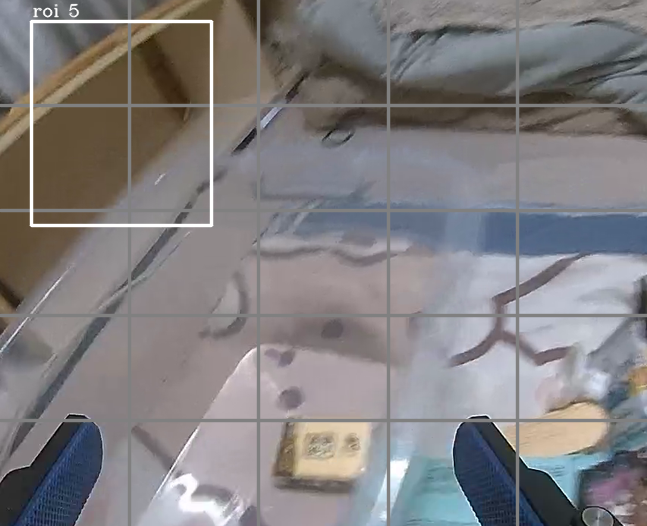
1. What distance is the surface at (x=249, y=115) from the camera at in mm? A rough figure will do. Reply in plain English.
The estimated depth of the surface at (x=249, y=115) from the camera is 896 millimeters.
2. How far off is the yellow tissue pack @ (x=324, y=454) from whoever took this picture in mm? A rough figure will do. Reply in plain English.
From the lens, the yellow tissue pack @ (x=324, y=454) is about 343 millimeters away.
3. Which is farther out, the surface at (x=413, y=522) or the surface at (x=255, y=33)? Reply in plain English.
Out of the surface at (x=413, y=522) and the surface at (x=255, y=33), the one further from the camera is the surface at (x=255, y=33).
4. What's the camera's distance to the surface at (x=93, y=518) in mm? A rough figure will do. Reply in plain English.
From the lens, the surface at (x=93, y=518) is about 345 millimeters away.
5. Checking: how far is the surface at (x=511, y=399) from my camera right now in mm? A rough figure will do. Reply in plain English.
The range from the camera to the surface at (x=511, y=399) is 351 millimeters.
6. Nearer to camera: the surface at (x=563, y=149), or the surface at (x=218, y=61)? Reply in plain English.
Between the surface at (x=563, y=149) and the surface at (x=218, y=61), the lens is nearest to the surface at (x=563, y=149).
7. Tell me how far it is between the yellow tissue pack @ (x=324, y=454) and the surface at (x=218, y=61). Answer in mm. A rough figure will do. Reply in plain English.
The actual distance between the yellow tissue pack @ (x=324, y=454) and the surface at (x=218, y=61) is close to 850 millimeters.
